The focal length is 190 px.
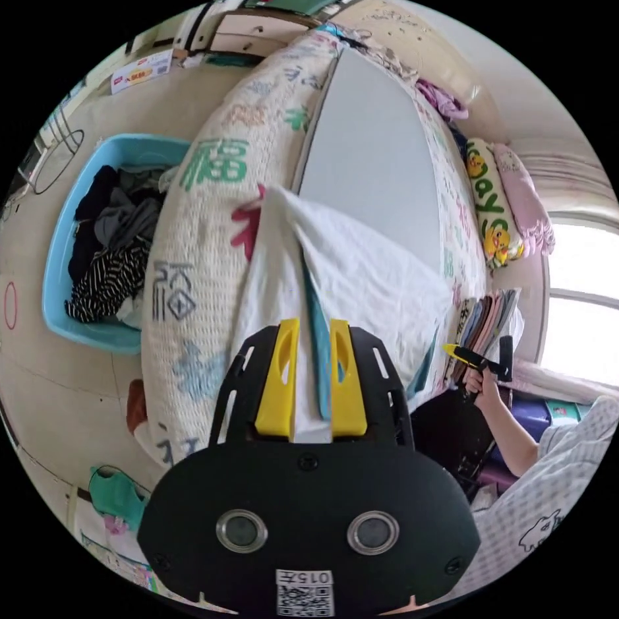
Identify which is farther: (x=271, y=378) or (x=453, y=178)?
(x=453, y=178)

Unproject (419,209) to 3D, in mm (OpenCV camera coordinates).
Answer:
(256, -238, 352)

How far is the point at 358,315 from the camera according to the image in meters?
0.252

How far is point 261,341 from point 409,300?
31.3 centimetres

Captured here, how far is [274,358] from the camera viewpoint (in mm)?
88

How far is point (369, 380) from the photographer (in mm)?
77

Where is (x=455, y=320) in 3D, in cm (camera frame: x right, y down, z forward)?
(51.1, 3.5, 52.7)

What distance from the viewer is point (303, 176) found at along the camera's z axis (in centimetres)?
21.0

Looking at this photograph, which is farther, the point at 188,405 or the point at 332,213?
the point at 332,213

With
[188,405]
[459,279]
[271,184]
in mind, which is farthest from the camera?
[459,279]

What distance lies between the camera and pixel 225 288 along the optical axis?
187mm

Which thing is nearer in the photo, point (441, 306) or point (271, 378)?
point (271, 378)

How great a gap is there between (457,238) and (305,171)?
631mm

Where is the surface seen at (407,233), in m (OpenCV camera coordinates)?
(0.196, -0.155, 0.322)

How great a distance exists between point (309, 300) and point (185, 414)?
200mm

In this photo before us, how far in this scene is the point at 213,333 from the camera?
179mm

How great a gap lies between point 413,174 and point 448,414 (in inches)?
48.04

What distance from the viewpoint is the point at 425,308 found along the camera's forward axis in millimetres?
358

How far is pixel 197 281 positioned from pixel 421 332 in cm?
41.2

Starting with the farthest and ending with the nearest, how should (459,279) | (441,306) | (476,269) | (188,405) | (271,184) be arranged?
(476,269)
(459,279)
(441,306)
(271,184)
(188,405)

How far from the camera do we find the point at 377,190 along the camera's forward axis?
0.910ft

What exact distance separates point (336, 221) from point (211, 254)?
15.7 centimetres

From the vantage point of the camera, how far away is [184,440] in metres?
0.157
